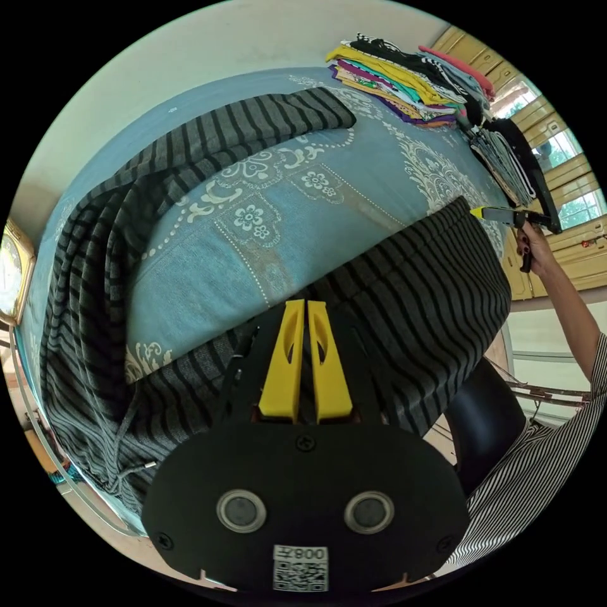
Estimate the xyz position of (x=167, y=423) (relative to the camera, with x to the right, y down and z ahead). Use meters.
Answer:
(-0.246, 0.201, 0.215)

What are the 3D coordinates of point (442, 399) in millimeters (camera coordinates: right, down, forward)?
(345, 229, 339)

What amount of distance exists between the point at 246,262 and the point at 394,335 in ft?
1.053

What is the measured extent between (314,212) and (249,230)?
13.9 centimetres

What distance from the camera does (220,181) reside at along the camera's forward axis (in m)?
0.313

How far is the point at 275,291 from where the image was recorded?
1.046 feet

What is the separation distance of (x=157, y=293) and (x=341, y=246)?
0.389 meters

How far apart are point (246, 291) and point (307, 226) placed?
0.579ft

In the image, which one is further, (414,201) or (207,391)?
(414,201)

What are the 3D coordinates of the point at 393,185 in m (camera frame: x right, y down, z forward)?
(0.241, -0.342, 0.388)

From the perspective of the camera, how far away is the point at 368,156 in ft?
1.263

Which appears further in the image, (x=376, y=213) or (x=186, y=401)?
(x=376, y=213)

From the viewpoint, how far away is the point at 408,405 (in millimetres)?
301

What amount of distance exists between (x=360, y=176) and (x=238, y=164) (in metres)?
0.306

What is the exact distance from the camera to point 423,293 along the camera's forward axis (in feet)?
1.115

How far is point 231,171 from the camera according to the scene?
12.55 inches

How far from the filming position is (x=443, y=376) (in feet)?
1.032

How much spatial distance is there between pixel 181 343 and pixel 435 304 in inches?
21.24

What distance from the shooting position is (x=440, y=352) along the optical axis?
325mm

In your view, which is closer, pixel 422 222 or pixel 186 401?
pixel 186 401

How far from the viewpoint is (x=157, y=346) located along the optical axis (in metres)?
0.275
